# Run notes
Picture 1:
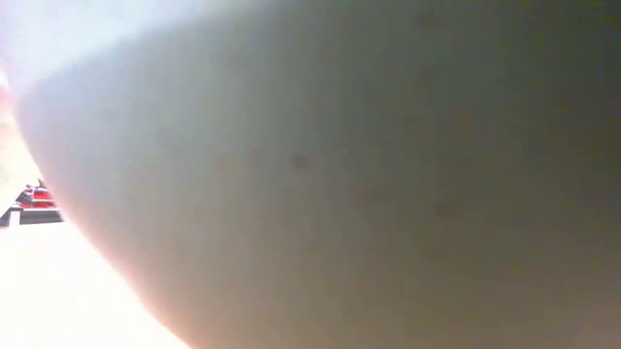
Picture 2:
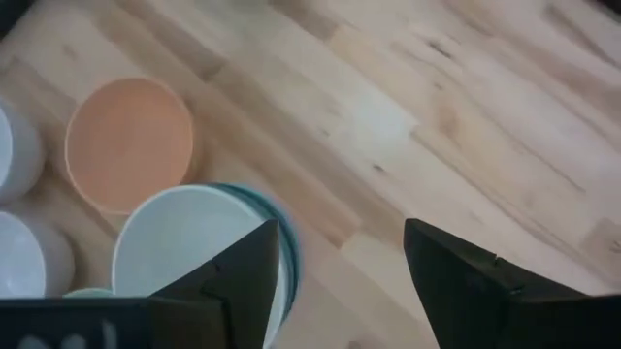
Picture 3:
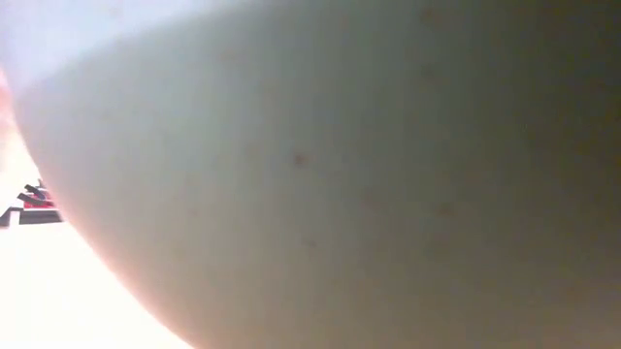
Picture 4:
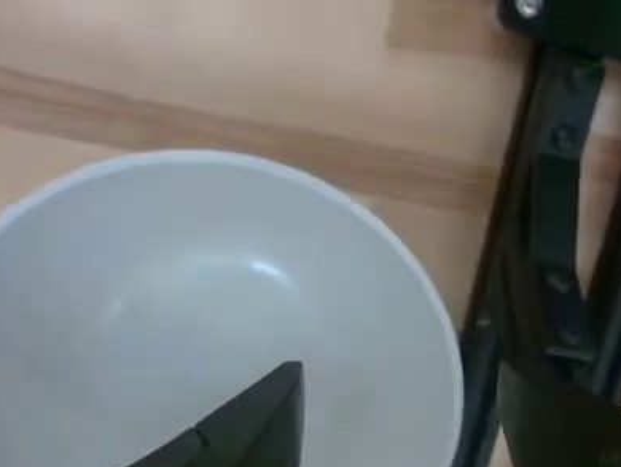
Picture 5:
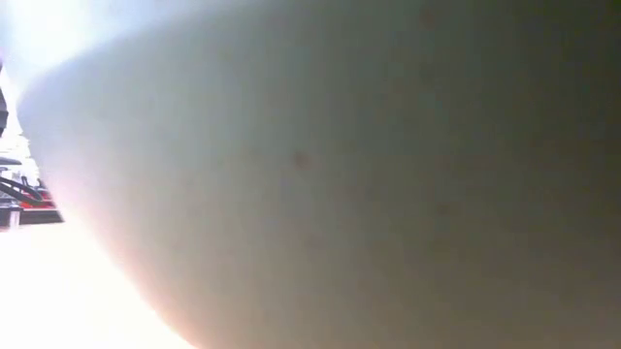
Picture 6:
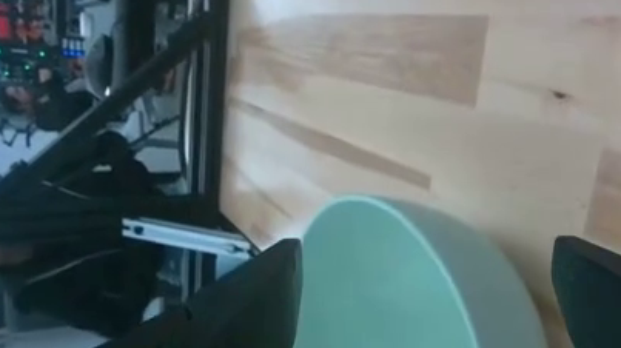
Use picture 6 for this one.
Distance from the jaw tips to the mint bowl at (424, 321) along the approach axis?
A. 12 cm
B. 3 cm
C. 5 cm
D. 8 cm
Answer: A
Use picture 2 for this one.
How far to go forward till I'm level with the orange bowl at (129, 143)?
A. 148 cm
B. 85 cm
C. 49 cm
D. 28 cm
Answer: D
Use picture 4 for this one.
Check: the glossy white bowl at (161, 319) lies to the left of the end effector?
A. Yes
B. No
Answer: A
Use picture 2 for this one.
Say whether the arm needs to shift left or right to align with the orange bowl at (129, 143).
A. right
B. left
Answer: B
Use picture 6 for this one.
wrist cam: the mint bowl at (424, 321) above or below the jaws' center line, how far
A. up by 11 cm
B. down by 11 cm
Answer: B
